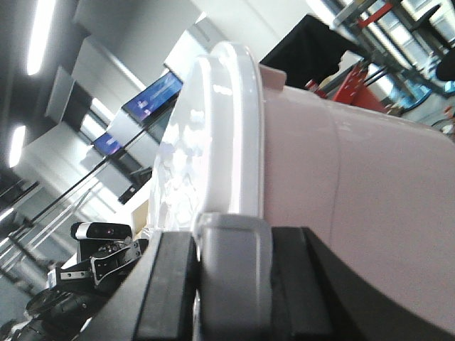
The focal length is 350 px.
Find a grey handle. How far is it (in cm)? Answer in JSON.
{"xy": [234, 249], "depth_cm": 9.5}
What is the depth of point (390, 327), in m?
0.066
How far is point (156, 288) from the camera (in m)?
0.081
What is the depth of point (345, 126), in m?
0.172
